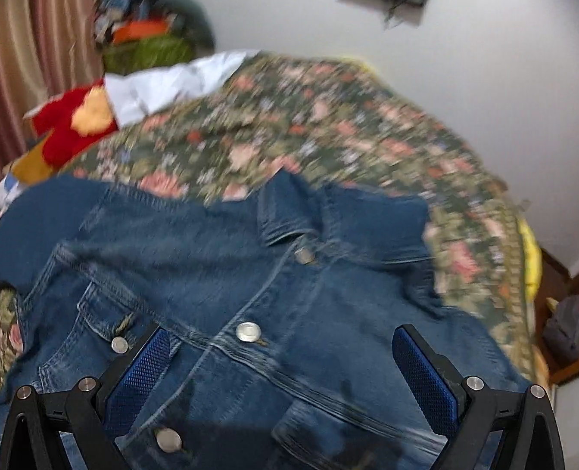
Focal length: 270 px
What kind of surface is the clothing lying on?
A floral-patterned fabric cover
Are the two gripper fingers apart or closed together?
The gripper fingers are apart.
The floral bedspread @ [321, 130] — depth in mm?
513 mm
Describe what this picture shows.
A blue denim garment with metal buttons is spread out on a floral-patterned cover, with two blue gripper fingers in the foreground and some colourful items blurred in the background.
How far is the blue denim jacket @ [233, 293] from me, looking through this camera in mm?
223 mm
